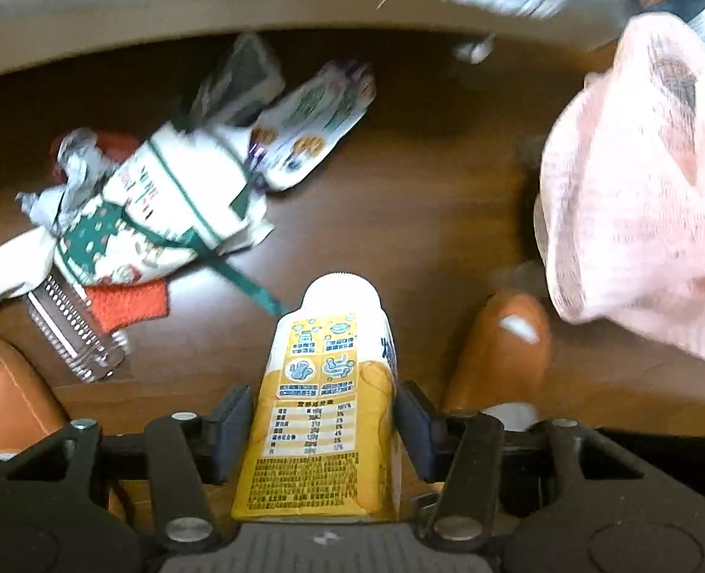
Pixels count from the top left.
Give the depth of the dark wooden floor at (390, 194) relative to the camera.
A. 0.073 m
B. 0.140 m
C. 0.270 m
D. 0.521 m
D

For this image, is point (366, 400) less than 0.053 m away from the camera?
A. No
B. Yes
A

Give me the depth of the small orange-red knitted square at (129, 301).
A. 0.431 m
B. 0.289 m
A

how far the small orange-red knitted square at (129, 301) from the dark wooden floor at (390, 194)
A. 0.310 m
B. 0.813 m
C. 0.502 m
A

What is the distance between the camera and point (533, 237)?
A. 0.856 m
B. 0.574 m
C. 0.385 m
B

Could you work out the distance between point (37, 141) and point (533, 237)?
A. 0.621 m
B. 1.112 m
A

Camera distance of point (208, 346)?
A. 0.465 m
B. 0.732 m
A

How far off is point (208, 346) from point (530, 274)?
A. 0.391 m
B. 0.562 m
A

